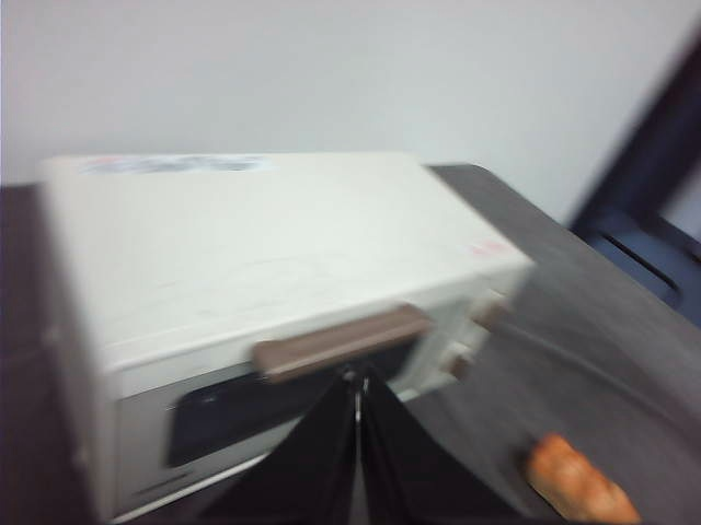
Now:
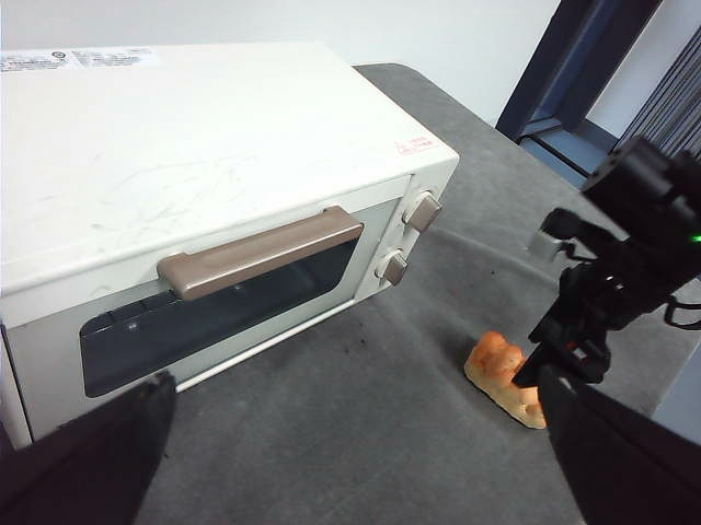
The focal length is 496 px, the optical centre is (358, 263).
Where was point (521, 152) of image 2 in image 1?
[592, 252]
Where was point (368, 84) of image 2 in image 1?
[443, 190]
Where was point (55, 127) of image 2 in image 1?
[177, 223]
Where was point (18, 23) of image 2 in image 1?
[142, 123]
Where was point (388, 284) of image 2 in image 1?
[453, 380]
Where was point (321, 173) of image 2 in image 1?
[398, 272]
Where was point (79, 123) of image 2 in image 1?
[196, 219]
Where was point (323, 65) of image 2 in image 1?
[403, 171]
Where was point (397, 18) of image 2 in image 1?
[470, 122]
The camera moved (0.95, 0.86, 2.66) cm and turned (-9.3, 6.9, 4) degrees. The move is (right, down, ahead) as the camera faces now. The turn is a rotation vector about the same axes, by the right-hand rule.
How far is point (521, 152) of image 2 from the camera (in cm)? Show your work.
In image 1: (592, 252)
Lens distortion: small
Without the rotation = (592, 252) rotated by (9.3, -6.9, -4) degrees = (522, 159)
Disparity in y = 159 − 152 = 7 px, too small to triangulate
Estimated depth ≈ 99.9 cm
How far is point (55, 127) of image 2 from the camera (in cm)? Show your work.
In image 1: (177, 223)
Lens distortion: small
Without the rotation = (177, 223) rotated by (9.3, -6.9, -4) degrees = (94, 152)
Disparity in x = 94 − 55 = 39 px
Pixels from centre = 94 − 358 = -264 px
Depth = (focal length × move right − pixels from centre × move ahead) / disparity = (496 × 0.95 − (-264) × 2.66) / 39 = (471.2 − (-702.24)) / 39 = 1173.44 / 39 = 30.1 cm
